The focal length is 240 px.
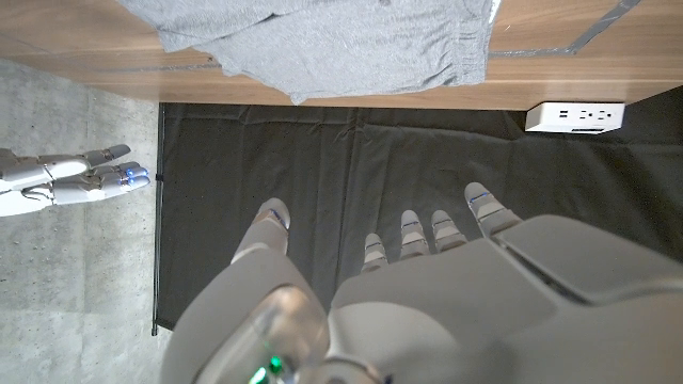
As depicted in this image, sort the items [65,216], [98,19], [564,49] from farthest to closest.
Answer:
[65,216] > [98,19] > [564,49]

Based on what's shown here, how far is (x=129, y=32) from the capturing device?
1.393 ft

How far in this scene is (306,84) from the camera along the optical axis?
1.775 ft

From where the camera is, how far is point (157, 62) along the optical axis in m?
0.544

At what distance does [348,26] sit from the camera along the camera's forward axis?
321 mm

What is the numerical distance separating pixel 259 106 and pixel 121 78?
0.379m

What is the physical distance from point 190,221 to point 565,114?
114.5cm

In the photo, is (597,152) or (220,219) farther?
(220,219)

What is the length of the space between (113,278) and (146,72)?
78.2cm

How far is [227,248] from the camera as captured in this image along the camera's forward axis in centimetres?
84.3

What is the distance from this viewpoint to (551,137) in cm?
55.6

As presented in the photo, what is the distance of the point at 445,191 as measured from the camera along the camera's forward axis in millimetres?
619

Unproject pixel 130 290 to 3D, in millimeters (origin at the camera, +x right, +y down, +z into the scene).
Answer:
(-891, 337, 996)

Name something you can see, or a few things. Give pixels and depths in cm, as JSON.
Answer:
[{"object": "black curtain", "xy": [352, 160], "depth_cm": 68.9}, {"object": "white power strip", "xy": [582, 114], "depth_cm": 48.3}, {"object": "wooden tabletop", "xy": [75, 58], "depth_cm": 57.3}, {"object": "grey shorts", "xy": [342, 43], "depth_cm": 36.0}]

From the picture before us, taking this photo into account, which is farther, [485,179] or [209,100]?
[209,100]

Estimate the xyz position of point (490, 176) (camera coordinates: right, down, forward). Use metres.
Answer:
(0.370, -0.062, 0.591)

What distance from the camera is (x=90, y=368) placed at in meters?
0.911

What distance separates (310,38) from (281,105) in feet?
1.412
